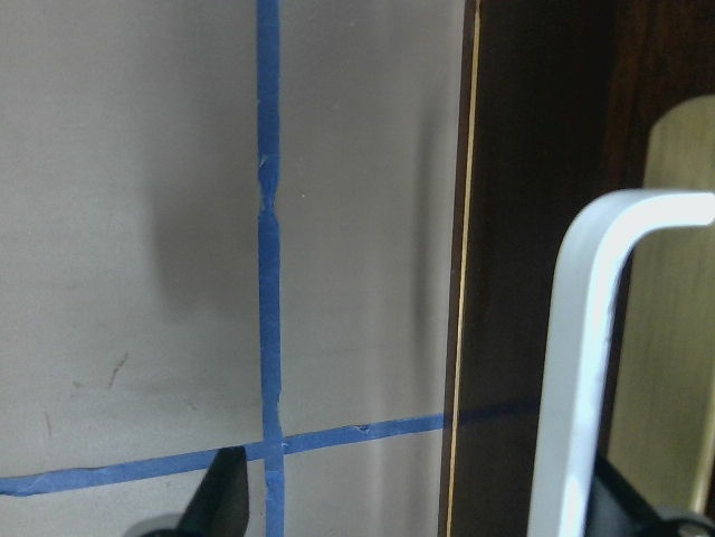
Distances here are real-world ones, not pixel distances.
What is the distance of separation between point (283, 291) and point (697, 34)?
0.190 meters

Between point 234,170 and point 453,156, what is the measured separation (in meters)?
0.111

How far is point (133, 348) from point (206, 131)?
0.344ft

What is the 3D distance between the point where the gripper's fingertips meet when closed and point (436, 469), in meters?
0.165

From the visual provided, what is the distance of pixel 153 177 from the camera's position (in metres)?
0.227

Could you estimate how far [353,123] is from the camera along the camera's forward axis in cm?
25.0

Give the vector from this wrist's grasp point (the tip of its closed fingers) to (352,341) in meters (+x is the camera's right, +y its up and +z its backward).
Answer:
(-0.017, 0.020, -0.114)

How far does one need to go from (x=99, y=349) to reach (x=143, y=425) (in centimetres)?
4.3

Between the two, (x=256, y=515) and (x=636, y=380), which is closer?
(x=636, y=380)

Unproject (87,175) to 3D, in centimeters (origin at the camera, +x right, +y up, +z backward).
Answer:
(-11.5, 4.0, -21.9)

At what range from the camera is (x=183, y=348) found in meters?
0.248

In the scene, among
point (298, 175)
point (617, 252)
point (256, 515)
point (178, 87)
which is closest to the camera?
point (617, 252)

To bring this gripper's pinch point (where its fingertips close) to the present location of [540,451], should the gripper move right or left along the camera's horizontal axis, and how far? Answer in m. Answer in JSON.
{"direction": "right", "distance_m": 0.037}

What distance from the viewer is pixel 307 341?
0.267m

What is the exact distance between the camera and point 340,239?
26.0cm

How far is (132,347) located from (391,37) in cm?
19.0

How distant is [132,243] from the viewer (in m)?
0.230

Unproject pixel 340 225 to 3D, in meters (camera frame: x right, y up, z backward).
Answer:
(-0.010, 0.023, -0.259)

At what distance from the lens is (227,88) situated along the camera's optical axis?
9.00 inches

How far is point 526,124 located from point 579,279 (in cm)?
9.7

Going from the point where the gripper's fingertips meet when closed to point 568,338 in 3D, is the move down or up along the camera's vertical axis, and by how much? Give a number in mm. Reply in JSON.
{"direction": "up", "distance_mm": 39}

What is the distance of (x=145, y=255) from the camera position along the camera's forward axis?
233 millimetres

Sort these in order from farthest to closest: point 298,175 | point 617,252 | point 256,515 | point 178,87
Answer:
1. point 256,515
2. point 298,175
3. point 178,87
4. point 617,252

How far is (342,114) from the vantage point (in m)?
0.247

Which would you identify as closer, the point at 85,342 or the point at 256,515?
the point at 85,342

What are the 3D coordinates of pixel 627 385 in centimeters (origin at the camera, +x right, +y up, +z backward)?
(7.8, -3.4, -15.2)

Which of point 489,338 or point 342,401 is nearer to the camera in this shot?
point 489,338
